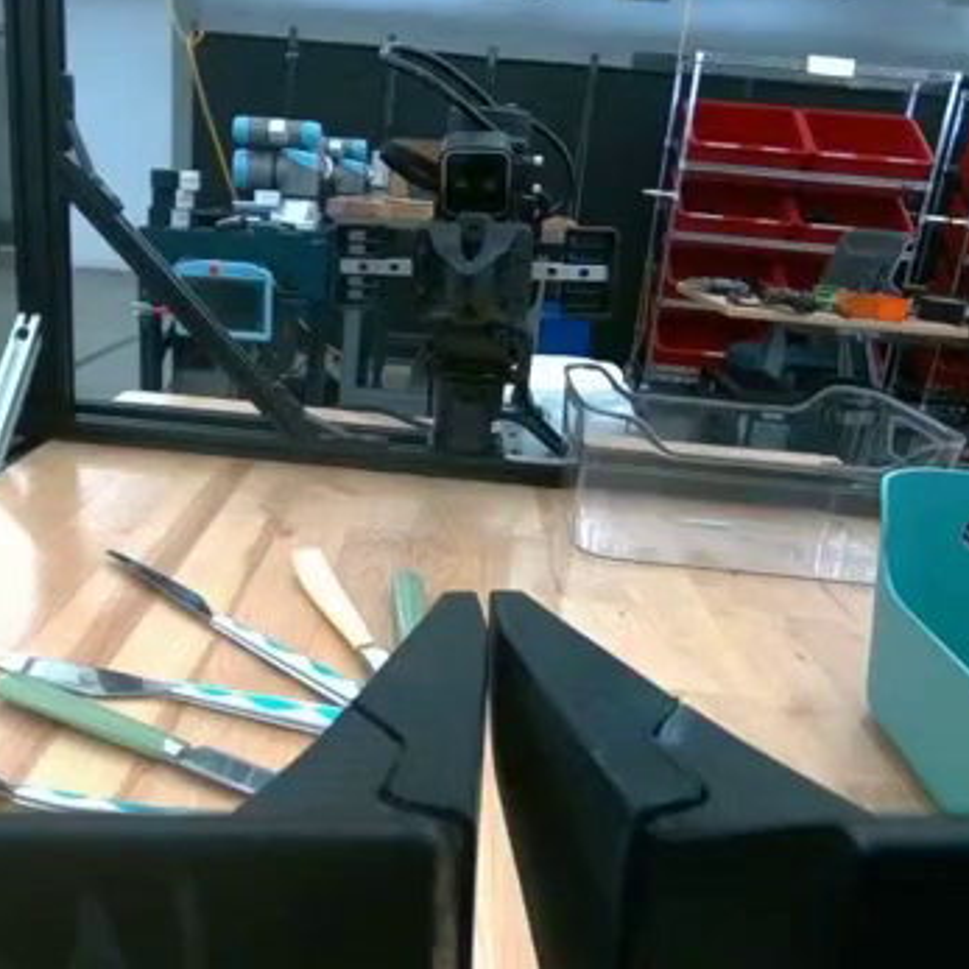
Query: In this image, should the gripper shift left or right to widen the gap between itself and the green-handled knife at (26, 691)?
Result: right
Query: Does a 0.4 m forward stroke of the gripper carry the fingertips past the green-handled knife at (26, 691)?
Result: yes
